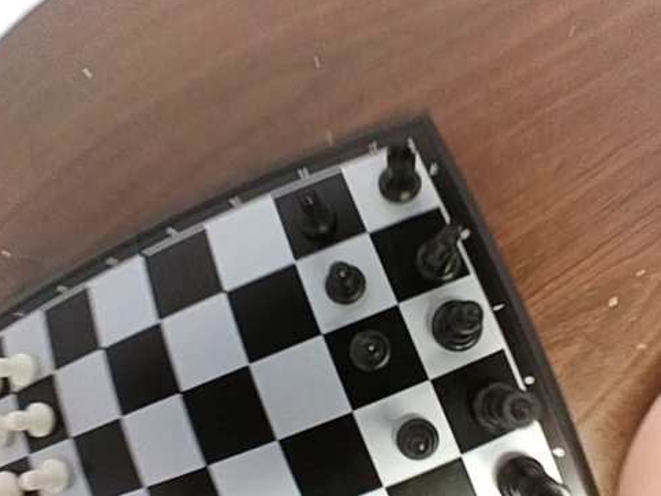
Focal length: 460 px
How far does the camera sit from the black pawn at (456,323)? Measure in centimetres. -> About 16.6 cm.
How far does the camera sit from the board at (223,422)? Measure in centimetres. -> About 17.0 cm.
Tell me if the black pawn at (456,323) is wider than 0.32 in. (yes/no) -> Yes.
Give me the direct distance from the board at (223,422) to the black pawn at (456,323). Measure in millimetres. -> About 99 mm.
